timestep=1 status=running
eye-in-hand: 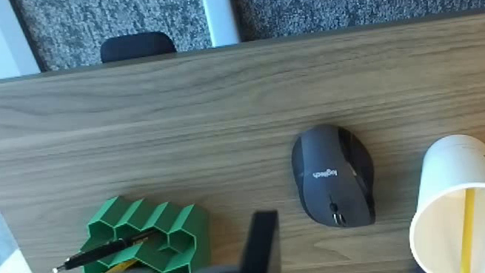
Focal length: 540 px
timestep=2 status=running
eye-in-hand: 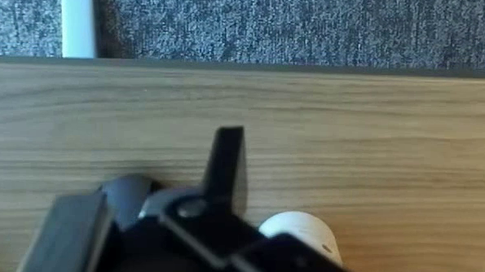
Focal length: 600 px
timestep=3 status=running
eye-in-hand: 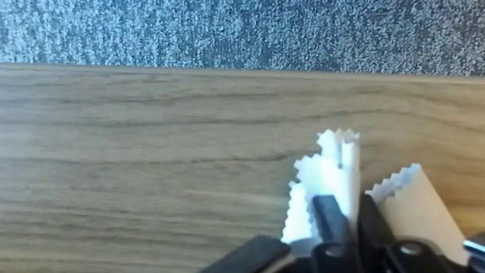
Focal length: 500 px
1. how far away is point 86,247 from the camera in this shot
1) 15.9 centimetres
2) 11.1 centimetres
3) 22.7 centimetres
3
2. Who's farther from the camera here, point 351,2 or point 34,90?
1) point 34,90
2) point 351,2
2
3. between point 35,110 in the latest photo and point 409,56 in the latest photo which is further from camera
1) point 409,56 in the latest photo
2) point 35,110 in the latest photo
1
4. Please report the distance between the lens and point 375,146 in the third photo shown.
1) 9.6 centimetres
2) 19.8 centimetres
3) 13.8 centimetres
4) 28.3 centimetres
2
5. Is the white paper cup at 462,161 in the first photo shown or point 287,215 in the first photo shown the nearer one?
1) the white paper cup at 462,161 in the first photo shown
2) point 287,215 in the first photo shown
1
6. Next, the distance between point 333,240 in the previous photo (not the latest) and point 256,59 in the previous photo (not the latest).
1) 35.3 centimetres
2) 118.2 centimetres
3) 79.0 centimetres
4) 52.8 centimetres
3
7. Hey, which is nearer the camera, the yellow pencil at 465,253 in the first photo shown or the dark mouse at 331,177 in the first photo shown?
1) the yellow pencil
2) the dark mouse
1
